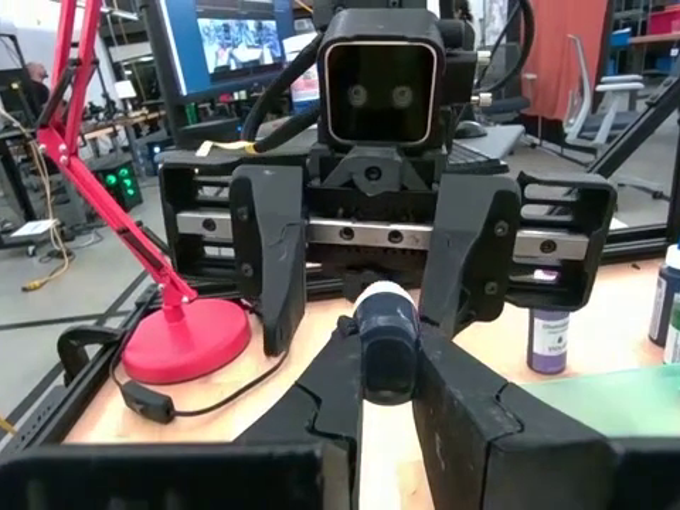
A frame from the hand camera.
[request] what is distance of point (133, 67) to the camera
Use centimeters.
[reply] roughly 493.2 centimeters
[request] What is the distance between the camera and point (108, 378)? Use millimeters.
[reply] roughly 497 millimeters
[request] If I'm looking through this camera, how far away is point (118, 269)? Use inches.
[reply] roughly 127.9 inches
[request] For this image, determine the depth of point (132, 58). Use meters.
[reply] roughly 4.906 meters
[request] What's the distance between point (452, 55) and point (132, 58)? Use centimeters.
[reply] roughly 560.6 centimeters
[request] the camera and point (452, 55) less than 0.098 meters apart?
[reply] no
